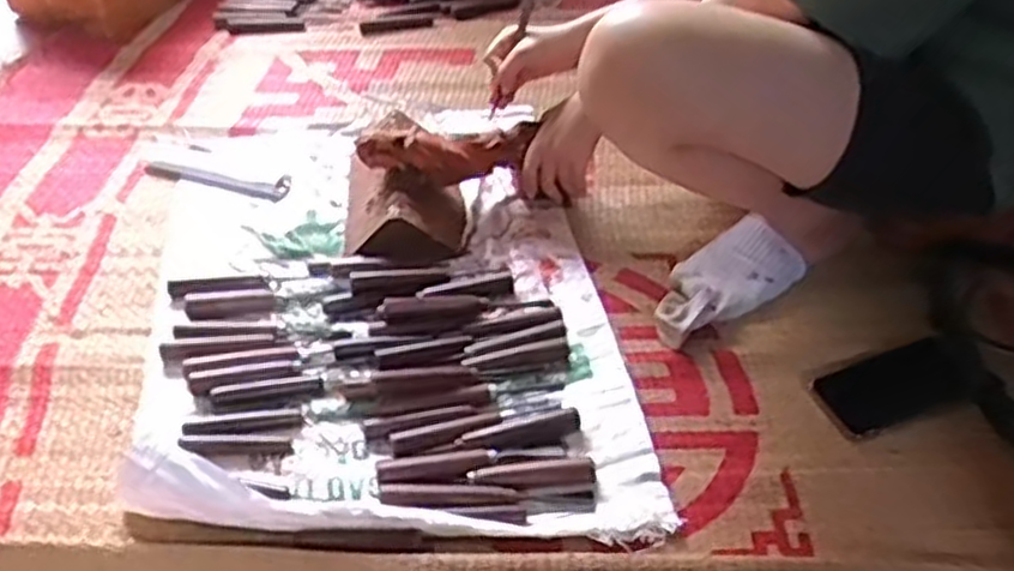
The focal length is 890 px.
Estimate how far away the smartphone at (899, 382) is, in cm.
87.8
